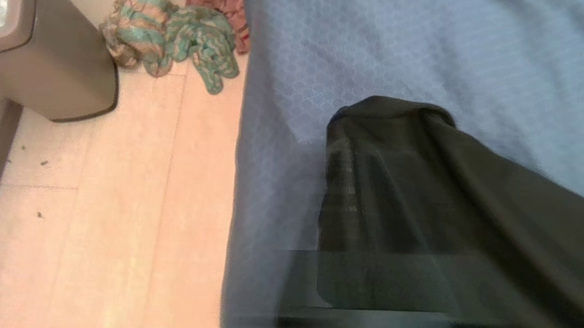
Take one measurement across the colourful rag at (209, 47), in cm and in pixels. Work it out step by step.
Physical size ≈ 23.6 cm
Endpoints: (173, 13), (237, 73)
Size in the image = √((237 − 173)² + (73 − 13)²) = 88 px
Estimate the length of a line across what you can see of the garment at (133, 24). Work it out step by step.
Physical size ≈ 16.7 cm
Endpoints: (103, 22), (164, 27)
Size in the image = √((164 − 103)² + (27 − 22)²) = 61 px
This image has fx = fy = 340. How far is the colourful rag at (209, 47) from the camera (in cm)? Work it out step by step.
Distance from the camera = focal length × physical size ÷ size in the image = 340 × 23.6 ÷ 88 = 91.2 cm
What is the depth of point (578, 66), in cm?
22.8
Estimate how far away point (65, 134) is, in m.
0.87
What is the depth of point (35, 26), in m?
0.61
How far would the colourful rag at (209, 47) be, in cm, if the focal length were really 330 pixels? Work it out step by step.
Distance from the camera = focal length × physical size ÷ size in the image = 330 × 23.6 ÷ 88 = 88.5 cm
